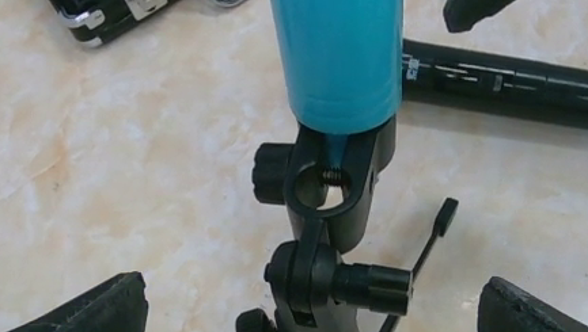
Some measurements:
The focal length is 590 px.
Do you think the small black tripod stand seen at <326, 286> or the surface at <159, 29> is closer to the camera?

small black tripod stand seen at <326, 286>

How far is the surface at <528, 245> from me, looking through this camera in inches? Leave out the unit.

12.9

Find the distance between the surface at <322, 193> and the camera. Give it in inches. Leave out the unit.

6.5

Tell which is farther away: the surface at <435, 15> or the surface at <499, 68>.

surface at <435, 15>

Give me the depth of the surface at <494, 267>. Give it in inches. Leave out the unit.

12.8

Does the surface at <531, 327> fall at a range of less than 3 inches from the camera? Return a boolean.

false

